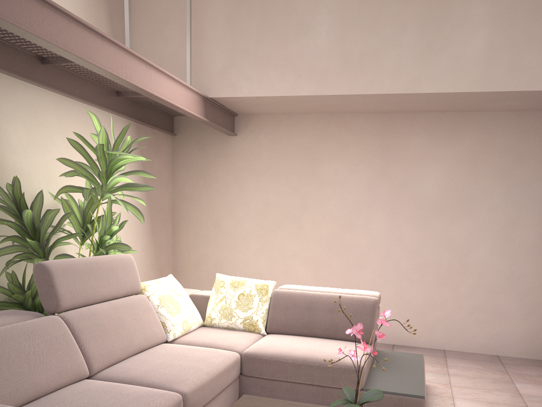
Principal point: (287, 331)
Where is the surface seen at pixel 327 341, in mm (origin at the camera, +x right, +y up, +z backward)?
(282, -67, -3325)

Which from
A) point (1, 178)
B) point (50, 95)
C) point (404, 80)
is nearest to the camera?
point (1, 178)

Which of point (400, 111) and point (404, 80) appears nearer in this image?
point (404, 80)

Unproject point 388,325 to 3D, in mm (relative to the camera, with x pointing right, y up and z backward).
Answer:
(401, 27, -1897)

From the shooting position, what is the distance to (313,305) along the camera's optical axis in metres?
3.48

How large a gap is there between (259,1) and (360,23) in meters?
0.88

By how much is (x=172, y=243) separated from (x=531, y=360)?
3921 mm

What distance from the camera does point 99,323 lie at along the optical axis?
8.51 feet

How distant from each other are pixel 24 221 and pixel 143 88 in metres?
1.23

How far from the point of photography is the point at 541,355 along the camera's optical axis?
4623mm

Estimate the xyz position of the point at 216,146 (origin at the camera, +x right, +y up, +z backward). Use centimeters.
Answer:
(-74, 195, -503)

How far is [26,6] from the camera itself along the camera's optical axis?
233 cm

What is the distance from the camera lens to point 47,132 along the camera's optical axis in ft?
11.3

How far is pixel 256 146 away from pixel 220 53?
957 millimetres

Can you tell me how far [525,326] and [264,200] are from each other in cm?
288

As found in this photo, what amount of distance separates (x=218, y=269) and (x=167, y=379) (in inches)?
120

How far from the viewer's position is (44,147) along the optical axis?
3437 mm

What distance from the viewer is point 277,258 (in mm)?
5115

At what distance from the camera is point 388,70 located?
3.85 meters

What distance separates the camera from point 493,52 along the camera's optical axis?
3.64 meters

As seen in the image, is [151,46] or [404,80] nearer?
[404,80]

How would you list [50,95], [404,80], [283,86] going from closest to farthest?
1. [50,95]
2. [404,80]
3. [283,86]
